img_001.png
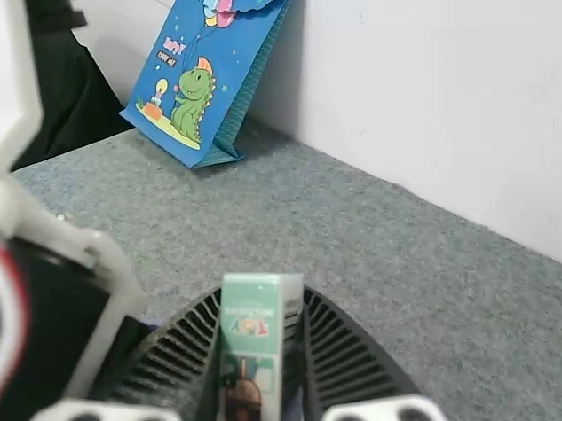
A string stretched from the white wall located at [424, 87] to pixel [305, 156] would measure 7.1 inches.
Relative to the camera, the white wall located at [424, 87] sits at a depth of 16.6 inches.
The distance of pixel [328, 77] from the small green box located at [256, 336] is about 18.1 inches.
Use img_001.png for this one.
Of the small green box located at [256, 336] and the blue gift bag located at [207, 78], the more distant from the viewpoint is the blue gift bag.
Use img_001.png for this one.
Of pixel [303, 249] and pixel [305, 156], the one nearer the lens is pixel [303, 249].
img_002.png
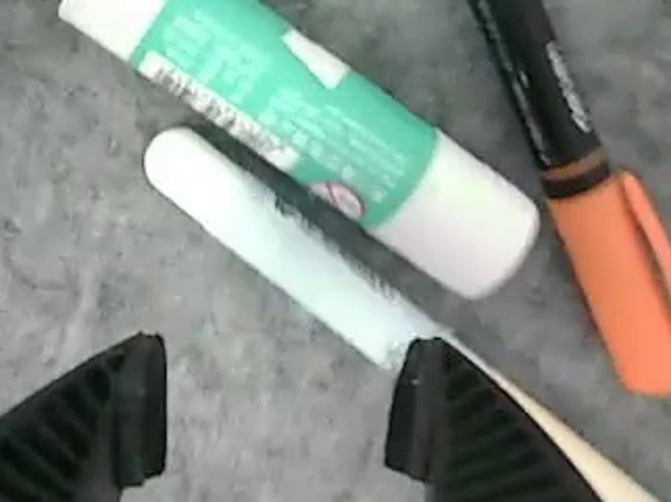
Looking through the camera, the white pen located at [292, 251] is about 6.5 inches away.
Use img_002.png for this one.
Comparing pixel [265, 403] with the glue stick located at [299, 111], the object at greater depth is pixel [265, 403].
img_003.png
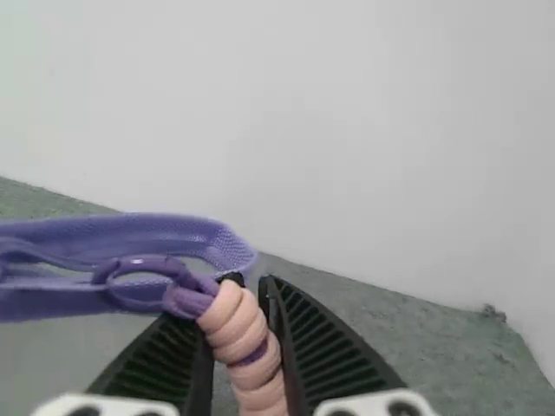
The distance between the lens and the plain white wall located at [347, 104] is 18.7 inches.
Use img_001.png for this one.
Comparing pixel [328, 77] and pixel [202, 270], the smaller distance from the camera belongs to pixel [202, 270].
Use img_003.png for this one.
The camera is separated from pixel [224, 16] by 16.5 inches.
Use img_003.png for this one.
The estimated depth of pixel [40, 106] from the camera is 17.7 inches.
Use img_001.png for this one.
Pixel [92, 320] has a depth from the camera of 3.4 inches.
